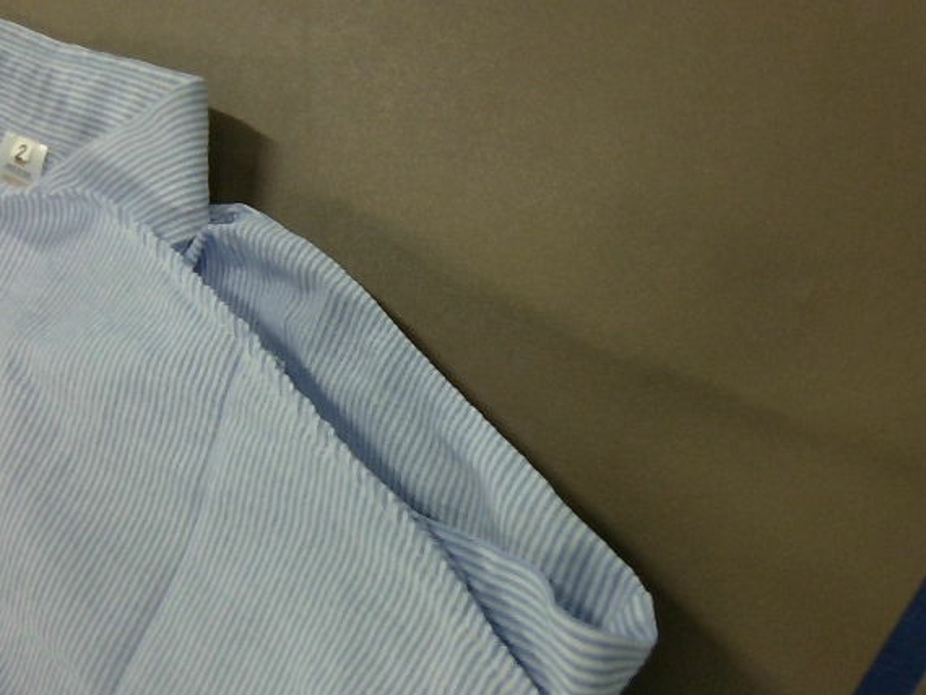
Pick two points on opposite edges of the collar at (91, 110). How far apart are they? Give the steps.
Physical span: about 5.0 cm
Opposite edges: (68, 189), (109, 54)
Apparent span = sqrt((109 - 68)^2 + (189 - 54)^2) = 141 px
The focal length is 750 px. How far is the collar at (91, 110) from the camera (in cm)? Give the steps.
Depth = focal length * physical span / apparent span = 750 * 5.0 / 141 = 26.6 cm
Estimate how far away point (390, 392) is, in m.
0.211
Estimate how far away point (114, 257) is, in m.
0.243
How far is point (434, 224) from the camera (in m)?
0.219
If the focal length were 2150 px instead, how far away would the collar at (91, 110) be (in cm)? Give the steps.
Depth = focal length * physical span / apparent span = 2150 * 5.0 / 141 = 76.2 cm
